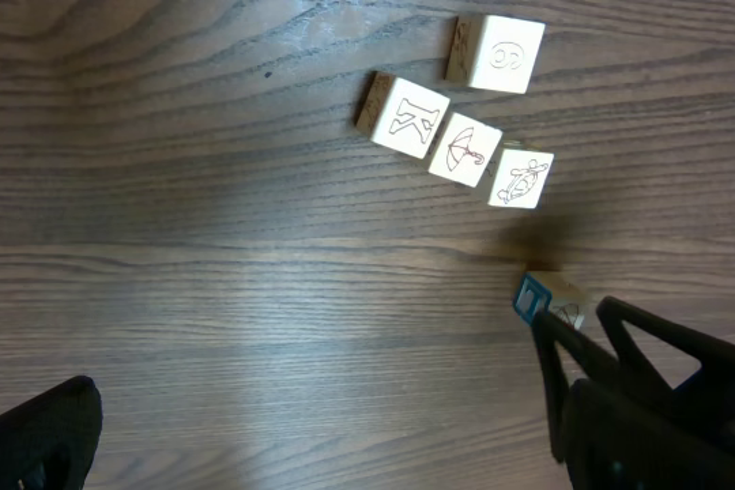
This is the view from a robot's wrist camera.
**Question:** wrist cam says up or down from the gripper's centerline for the pale block seen at (400, 117)?
**Answer:** up

**Question:** Which direction, left or right, aligns the end effector with the blue-P block seen at (534, 294)?
**Answer:** right

**Question:** Please report the left/right offset of the pale block seen at (400, 117) from the gripper. (in cm)
**Answer:** right by 3.4 cm

**Question:** How far forward must the end effector still travel before its fingertips draw level with the blue-P block seen at (534, 294)? (in cm)
**Answer:** 16.8 cm

**Question:** What is the projected distance from the fingertips to the pale block seen at (400, 117) along the approach direction? (in cm)
**Answer:** 13.5 cm

